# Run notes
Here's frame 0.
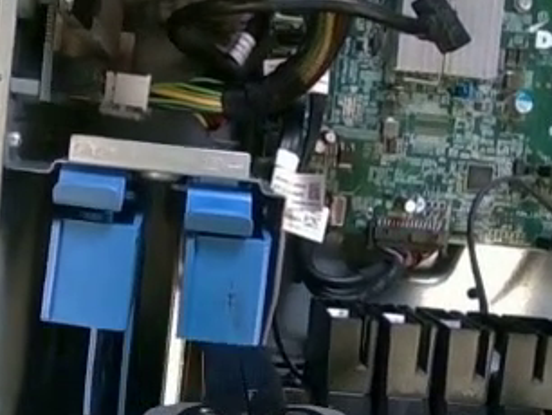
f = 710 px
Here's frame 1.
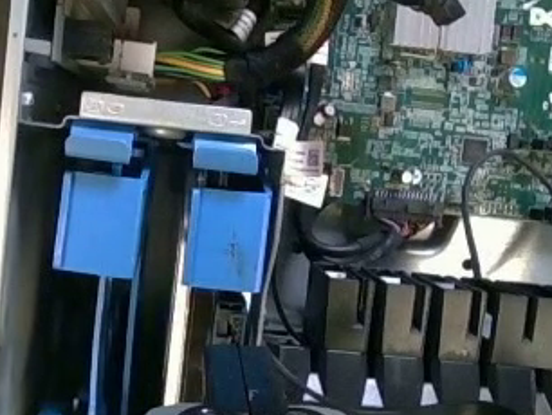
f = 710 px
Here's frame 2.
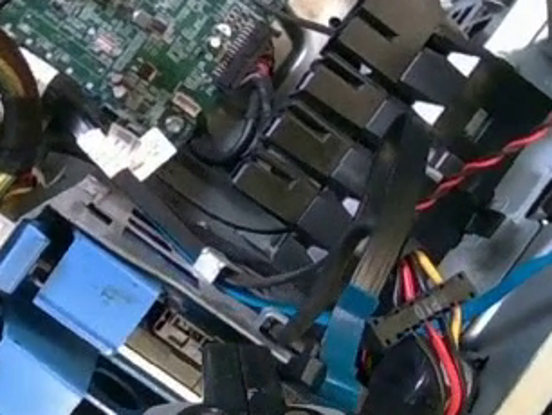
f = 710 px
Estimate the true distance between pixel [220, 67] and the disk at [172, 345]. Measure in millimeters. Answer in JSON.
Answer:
{"answer_mm": 159}
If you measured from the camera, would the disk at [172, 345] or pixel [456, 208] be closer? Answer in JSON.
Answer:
{"answer": "disk at [172, 345]"}
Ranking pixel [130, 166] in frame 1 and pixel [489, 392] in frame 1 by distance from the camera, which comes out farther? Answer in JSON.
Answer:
{"answer": "pixel [489, 392] in frame 1"}
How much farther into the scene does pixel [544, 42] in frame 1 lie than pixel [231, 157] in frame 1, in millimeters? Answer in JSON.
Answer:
{"answer_mm": 159}
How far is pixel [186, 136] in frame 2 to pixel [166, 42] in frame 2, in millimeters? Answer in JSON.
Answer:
{"answer_mm": 43}
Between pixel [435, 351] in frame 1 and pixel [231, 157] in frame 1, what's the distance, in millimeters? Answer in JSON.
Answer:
{"answer_mm": 127}
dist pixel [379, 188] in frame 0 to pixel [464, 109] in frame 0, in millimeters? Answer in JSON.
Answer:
{"answer_mm": 52}
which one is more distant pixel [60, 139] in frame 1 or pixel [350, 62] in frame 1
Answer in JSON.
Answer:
{"answer": "pixel [350, 62] in frame 1"}
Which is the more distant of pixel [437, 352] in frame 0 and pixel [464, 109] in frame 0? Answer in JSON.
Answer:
{"answer": "pixel [464, 109] in frame 0"}
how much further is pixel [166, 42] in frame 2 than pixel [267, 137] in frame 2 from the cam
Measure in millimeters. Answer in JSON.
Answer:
{"answer_mm": 63}
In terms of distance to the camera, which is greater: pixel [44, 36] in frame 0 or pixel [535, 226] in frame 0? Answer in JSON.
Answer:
{"answer": "pixel [535, 226] in frame 0"}
